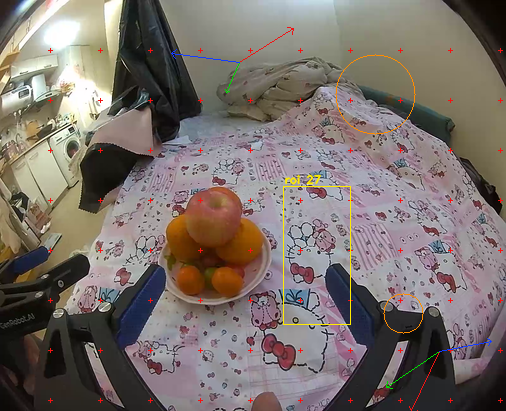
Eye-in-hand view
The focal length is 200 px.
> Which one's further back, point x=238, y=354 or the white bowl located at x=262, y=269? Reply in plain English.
Between point x=238, y=354 and the white bowl located at x=262, y=269, the object deeper in the scene is the white bowl located at x=262, y=269.
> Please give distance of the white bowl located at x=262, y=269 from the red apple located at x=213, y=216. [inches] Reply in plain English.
The actual distance between the white bowl located at x=262, y=269 and the red apple located at x=213, y=216 is close to 4.8 inches.
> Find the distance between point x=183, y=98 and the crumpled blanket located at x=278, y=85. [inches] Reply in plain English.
The distance of point x=183, y=98 from the crumpled blanket located at x=278, y=85 is about 30.0 inches.
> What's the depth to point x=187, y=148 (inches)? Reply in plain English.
From the viewpoint of this photo, point x=187, y=148 is 30.5 inches away.
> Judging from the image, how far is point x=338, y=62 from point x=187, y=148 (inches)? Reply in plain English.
From point x=338, y=62 to point x=187, y=148 it is 64.4 inches.
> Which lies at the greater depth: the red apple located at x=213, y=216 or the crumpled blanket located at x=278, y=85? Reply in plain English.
Of the red apple located at x=213, y=216 and the crumpled blanket located at x=278, y=85, the one sitting further away is the crumpled blanket.
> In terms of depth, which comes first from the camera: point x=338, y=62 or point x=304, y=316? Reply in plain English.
Of point x=338, y=62 and point x=304, y=316, the shallower in depth is point x=304, y=316.
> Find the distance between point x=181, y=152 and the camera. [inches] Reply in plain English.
In this image, the depth of point x=181, y=152 is roughly 28.1 inches.
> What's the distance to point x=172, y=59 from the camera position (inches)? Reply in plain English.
From the lens, point x=172, y=59 is about 40.6 inches away.
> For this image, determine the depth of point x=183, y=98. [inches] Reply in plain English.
Seen from the camera, point x=183, y=98 lies at a depth of 48.4 inches.
